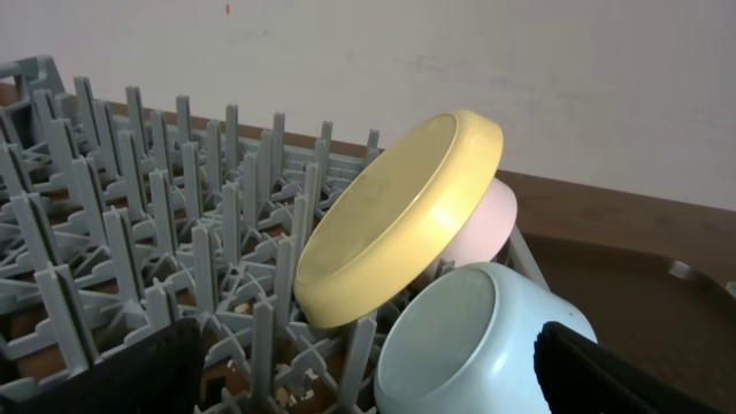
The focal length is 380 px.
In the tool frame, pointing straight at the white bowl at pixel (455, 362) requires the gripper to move down.
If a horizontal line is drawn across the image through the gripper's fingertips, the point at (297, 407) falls below it.
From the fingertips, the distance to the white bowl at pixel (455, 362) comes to 3.0 inches.
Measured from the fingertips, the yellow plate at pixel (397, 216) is 4.0 inches away.
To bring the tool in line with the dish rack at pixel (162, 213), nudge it left.
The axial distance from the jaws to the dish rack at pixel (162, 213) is 7.3 inches.
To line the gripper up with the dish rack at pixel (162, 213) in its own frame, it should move 6.3 inches to the left and 2.3 inches down.
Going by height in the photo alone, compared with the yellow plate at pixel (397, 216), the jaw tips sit lower.
